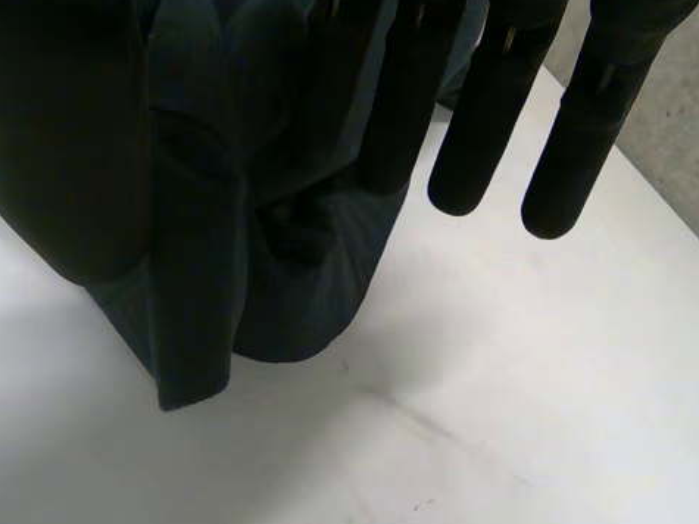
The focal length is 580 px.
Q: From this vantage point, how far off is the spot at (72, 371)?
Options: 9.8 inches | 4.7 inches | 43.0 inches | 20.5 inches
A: 9.8 inches
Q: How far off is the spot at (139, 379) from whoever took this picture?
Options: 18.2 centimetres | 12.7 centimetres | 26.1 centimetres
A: 26.1 centimetres
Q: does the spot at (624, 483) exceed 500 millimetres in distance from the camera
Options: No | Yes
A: No
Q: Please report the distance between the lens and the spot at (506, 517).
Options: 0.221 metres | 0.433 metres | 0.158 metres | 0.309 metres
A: 0.309 metres
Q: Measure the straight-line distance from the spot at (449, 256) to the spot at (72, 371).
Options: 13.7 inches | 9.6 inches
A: 9.6 inches
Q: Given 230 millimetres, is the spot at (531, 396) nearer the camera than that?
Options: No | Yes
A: No
